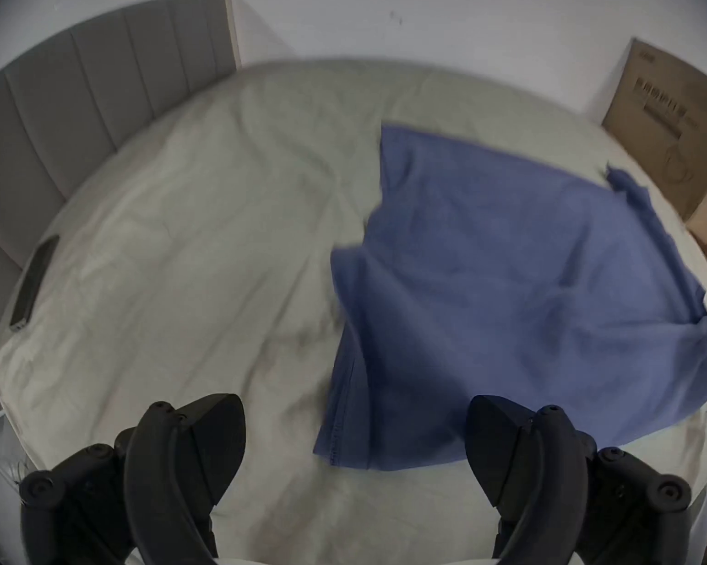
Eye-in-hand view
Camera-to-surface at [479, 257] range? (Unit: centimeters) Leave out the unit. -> 19.6
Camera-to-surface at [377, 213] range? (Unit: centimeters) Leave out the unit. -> 21.9
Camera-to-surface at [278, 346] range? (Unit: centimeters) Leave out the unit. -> 15.7
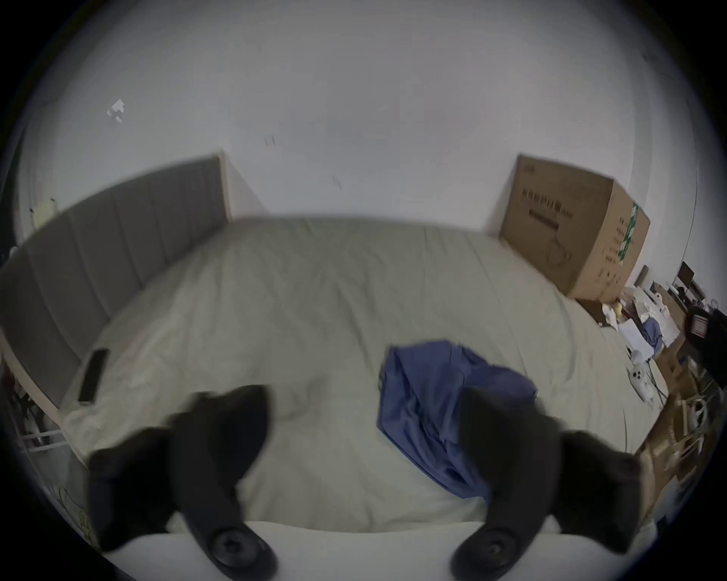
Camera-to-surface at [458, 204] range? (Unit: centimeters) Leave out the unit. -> 99.2
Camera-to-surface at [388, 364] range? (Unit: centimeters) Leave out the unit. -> 33.3
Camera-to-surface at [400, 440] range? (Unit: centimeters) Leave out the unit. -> 23.4
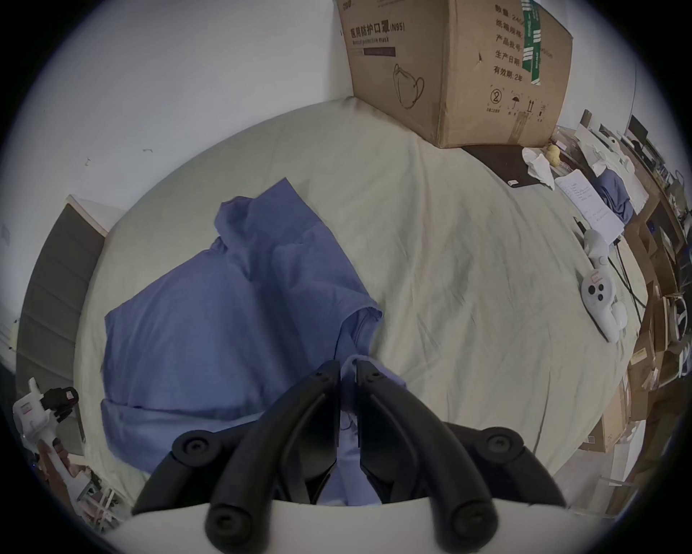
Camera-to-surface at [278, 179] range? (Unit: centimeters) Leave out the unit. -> 36.6
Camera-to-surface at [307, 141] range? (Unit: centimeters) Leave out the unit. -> 43.7
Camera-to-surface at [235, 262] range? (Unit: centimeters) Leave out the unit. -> 25.9
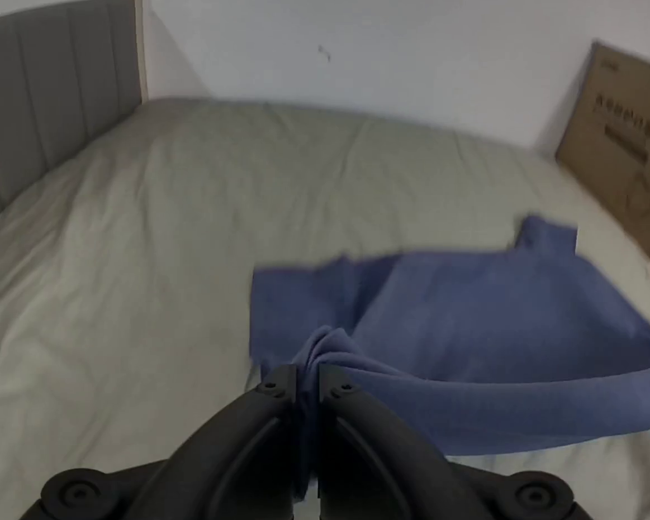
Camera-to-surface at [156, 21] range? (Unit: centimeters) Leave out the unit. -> 69.0
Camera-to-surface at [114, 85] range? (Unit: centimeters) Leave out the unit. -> 65.4
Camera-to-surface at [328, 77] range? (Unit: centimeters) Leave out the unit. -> 85.2
